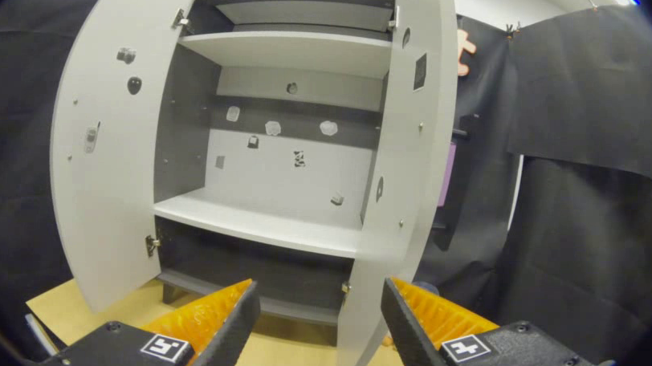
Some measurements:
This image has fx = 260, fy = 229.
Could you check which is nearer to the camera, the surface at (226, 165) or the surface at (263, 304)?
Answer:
the surface at (263, 304)
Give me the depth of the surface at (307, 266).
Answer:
73.1 cm
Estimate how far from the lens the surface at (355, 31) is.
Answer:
62.5 cm
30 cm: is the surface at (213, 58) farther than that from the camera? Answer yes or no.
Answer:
yes
